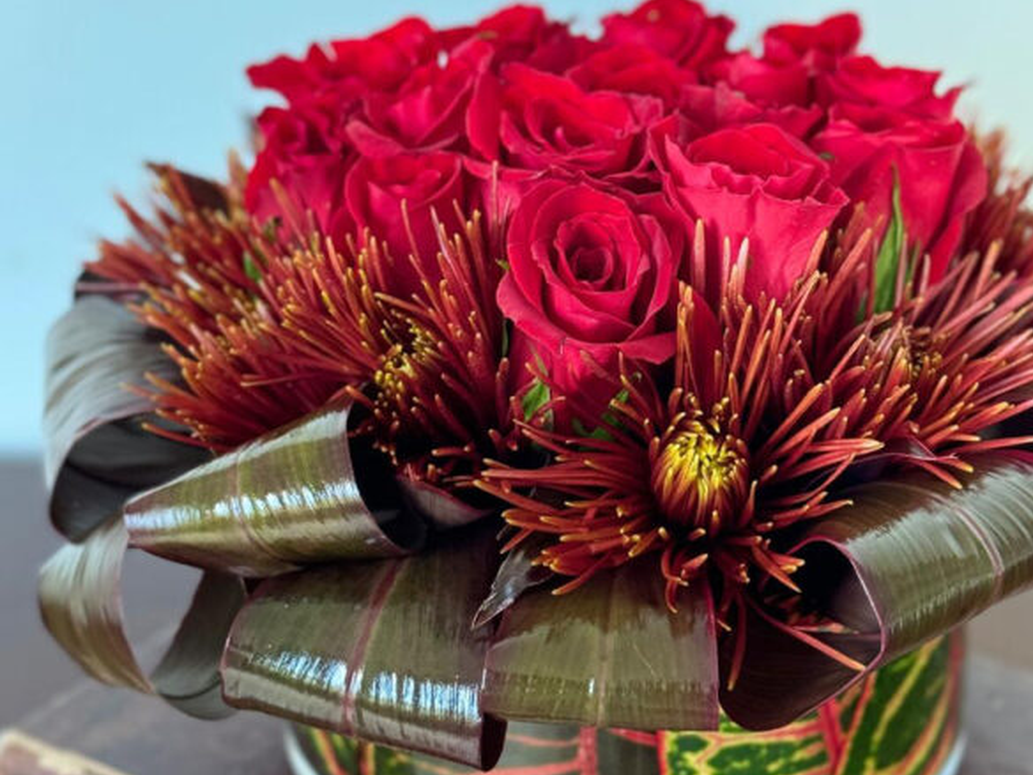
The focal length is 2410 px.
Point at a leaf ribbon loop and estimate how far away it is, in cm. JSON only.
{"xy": [911, 575], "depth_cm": 58.0}
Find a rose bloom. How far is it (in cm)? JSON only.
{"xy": [589, 287], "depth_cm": 59.9}
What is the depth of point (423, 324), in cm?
62.7
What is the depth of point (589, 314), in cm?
59.7
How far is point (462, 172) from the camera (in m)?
0.65
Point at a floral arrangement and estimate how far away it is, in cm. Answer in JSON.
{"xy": [598, 384], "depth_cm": 60.8}
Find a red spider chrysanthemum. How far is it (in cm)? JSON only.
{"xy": [317, 331], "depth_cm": 62.9}
